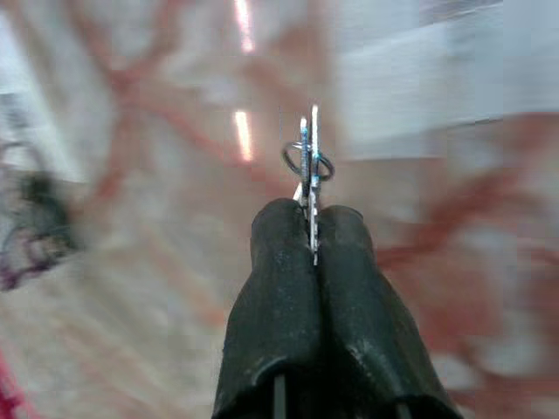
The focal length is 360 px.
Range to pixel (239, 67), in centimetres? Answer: 15.3 cm
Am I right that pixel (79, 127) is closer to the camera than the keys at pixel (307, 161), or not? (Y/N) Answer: N
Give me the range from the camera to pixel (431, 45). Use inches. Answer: 4.5 in
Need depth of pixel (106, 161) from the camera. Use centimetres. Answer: 22.8 cm
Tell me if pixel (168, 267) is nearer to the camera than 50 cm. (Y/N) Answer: Y
